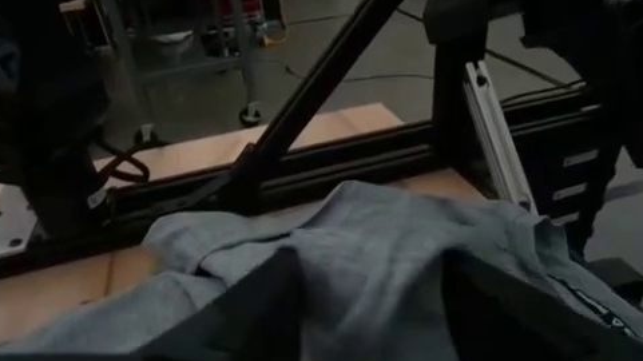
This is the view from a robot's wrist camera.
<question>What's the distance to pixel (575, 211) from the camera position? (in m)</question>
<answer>0.512 m</answer>
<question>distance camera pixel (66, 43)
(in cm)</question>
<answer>30.7 cm</answer>
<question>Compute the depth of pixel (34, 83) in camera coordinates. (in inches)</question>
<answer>11.5 in</answer>
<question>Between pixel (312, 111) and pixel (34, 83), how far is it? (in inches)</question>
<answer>7.7 in</answer>
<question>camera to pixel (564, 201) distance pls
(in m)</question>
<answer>0.498 m</answer>
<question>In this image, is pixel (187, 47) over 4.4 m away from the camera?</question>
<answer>no</answer>
